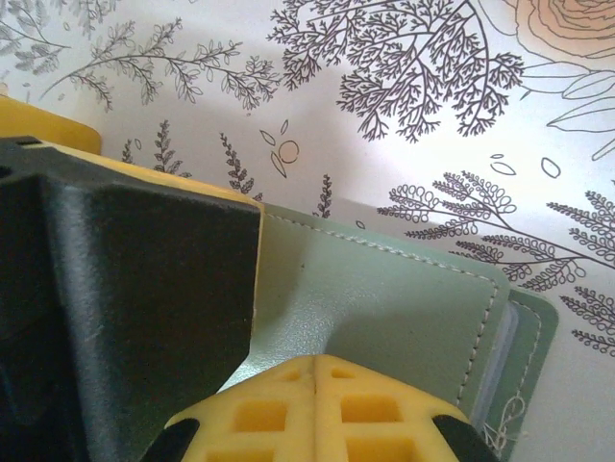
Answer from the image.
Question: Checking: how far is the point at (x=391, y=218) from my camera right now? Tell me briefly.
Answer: The depth is 10.3 cm.

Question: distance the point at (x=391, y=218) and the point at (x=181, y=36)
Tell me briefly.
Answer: About 10.3 cm apart.

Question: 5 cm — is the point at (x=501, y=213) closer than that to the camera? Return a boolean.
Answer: false

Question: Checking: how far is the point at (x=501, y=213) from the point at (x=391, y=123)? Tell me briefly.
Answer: I'd say 3.7 cm.

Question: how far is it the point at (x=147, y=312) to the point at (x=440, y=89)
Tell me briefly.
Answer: Around 8.9 cm, point to point.

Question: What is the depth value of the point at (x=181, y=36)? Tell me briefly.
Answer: Depth: 13.7 cm.

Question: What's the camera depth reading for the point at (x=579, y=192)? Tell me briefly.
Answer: Looks like 8.7 cm.

